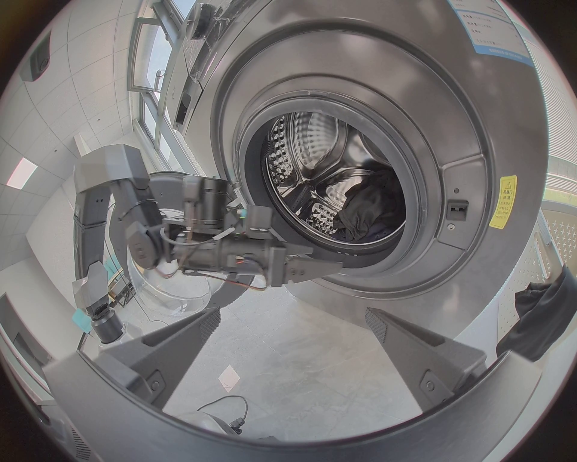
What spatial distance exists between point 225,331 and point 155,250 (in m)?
0.722

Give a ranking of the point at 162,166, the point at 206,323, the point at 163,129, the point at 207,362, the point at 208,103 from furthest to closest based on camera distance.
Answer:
the point at 162,166
the point at 163,129
the point at 207,362
the point at 208,103
the point at 206,323

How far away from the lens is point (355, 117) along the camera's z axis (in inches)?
4.54

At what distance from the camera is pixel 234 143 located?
245 mm

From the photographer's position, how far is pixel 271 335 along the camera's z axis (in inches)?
22.22

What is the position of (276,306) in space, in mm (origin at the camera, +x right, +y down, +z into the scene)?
(-57, 351, 682)

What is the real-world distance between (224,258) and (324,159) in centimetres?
44.2

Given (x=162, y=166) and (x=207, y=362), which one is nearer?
(x=207, y=362)

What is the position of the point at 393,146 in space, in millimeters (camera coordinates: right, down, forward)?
(94, -76, 113)

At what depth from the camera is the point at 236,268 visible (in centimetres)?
18.0

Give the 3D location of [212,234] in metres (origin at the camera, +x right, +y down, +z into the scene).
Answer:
(-0.092, 0.004, 0.178)

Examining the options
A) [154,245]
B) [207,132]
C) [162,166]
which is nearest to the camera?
[154,245]

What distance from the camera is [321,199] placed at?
23.73 inches

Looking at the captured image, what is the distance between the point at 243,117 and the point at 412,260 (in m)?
0.318

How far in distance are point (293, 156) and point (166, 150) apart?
3.242 metres

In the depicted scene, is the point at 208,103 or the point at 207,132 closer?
the point at 208,103

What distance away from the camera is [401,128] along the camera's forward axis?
10.2 centimetres

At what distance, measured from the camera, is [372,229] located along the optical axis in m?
0.321

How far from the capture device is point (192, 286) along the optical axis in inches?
16.85

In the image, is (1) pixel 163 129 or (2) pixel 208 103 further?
(1) pixel 163 129

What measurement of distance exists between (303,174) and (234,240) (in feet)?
1.544

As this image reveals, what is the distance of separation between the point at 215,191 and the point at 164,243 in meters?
0.089

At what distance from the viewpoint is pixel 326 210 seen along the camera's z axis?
1.965ft
